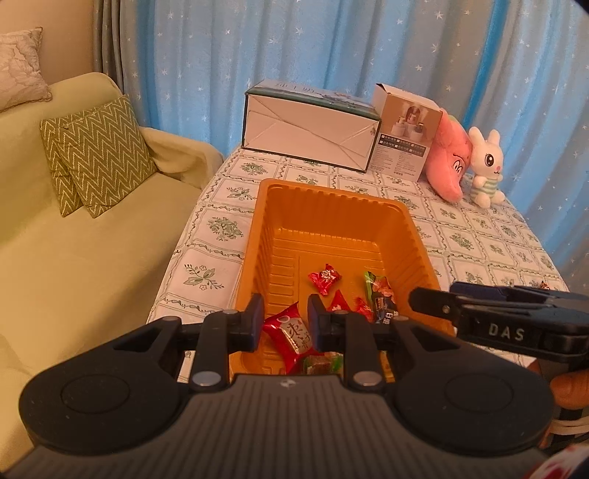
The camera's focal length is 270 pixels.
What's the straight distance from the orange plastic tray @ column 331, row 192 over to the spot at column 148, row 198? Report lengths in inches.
Around 31.7 in.
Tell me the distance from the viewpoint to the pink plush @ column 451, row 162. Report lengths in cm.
It's about 53.7 cm away.
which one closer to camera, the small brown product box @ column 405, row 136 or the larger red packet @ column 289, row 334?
Should be the larger red packet.
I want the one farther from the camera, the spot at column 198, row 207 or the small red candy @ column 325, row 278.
The farther one is the spot at column 198, row 207.
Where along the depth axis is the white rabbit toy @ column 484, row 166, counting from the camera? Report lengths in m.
Approximately 0.503 m.
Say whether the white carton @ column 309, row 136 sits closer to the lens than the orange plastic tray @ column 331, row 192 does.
No
